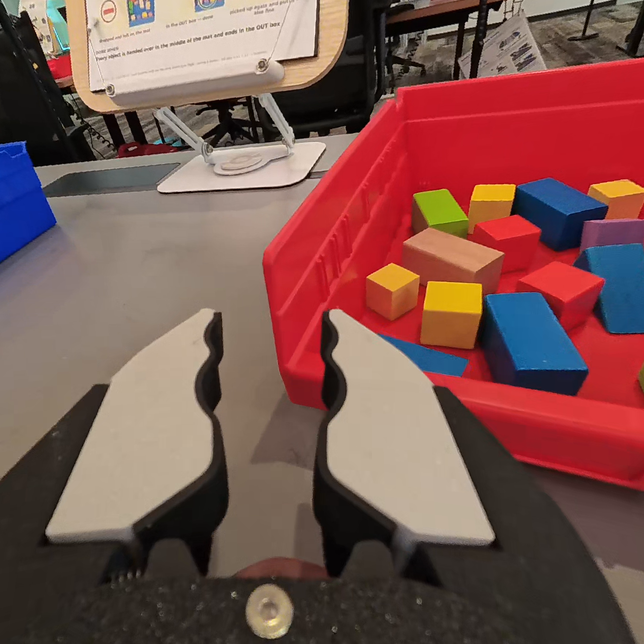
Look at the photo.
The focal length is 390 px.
### Could you check if the grey table at (113, 281) is closer to the camera than 200mm? True or false?
False

### Figure out whether the blue brick at (531, 341) or the spot at pixel (283, 23) is nearer the camera.
blue brick at (531, 341)

### Farther one, the red bin at (312, 242) or the yellow cube at (451, 314)?
yellow cube

